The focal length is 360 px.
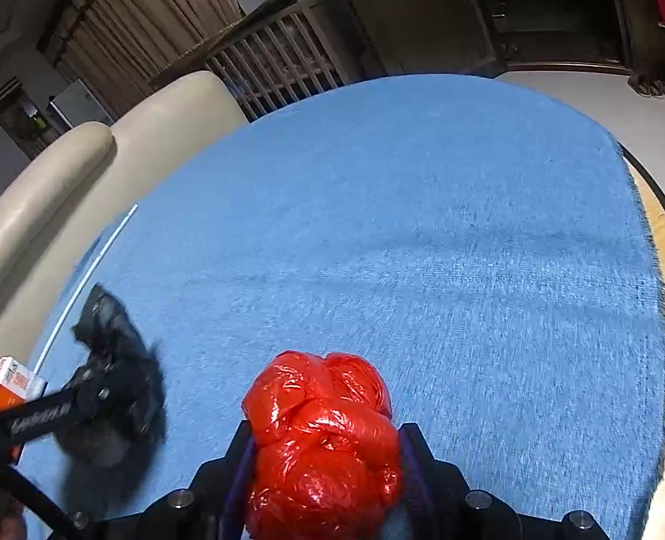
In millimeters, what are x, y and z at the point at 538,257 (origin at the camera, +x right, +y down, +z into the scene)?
(115, -11, 181)

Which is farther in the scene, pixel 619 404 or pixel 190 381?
pixel 190 381

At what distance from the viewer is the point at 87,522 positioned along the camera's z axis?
2.10 inches

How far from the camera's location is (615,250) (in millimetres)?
160

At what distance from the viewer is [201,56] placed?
192.7 centimetres

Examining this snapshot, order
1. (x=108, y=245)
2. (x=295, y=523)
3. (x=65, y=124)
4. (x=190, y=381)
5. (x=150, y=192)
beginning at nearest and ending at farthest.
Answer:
(x=295, y=523) < (x=190, y=381) < (x=108, y=245) < (x=150, y=192) < (x=65, y=124)

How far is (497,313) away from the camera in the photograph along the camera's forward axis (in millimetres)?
170

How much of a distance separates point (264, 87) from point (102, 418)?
90.61 inches

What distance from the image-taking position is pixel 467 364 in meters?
0.159

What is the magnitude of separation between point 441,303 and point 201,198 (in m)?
0.406

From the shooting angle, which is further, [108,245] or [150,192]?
[150,192]

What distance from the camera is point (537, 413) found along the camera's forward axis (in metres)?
0.127

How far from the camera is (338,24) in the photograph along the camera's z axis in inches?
66.61

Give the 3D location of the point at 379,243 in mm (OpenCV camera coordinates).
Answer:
(32, -18, 247)

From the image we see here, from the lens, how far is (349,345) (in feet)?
0.649

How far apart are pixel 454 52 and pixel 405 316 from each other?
209.0cm

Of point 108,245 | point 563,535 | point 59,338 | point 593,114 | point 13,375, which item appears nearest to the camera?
point 563,535

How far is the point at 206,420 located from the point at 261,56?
2.199 metres

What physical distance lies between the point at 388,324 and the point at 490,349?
2.32 inches

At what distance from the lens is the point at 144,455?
205 mm

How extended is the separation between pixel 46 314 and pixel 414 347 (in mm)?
735

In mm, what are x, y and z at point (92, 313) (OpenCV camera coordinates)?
(-148, 21, 188)

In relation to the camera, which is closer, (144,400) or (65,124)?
(144,400)
